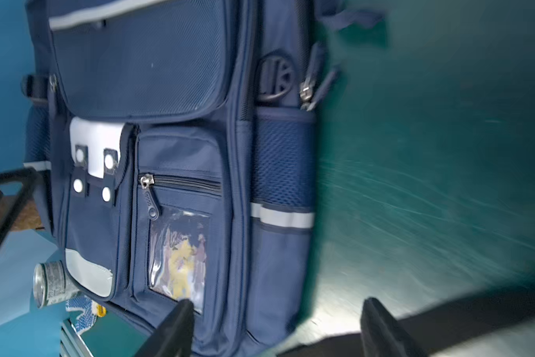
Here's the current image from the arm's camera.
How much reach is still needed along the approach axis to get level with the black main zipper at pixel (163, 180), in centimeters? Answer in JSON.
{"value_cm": 14.4}
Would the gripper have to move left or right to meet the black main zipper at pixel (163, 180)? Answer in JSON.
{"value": "left"}
